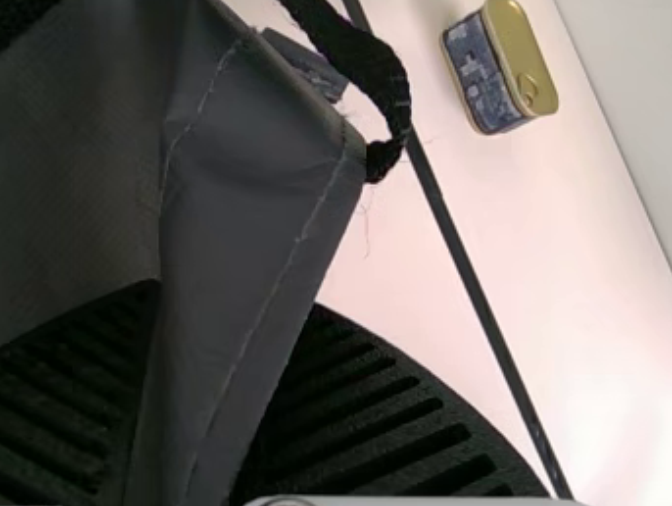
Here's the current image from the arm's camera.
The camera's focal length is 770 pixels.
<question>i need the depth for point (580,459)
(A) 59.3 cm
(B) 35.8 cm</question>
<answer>A</answer>
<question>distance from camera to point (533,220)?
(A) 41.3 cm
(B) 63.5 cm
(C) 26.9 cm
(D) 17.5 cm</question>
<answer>B</answer>
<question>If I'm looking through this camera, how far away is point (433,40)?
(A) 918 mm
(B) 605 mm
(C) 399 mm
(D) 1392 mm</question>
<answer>B</answer>
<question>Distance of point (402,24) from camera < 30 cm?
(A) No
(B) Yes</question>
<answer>A</answer>
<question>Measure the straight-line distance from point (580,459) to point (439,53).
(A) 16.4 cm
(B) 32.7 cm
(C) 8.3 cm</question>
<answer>B</answer>
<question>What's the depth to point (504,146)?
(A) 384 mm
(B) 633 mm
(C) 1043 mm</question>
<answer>B</answer>
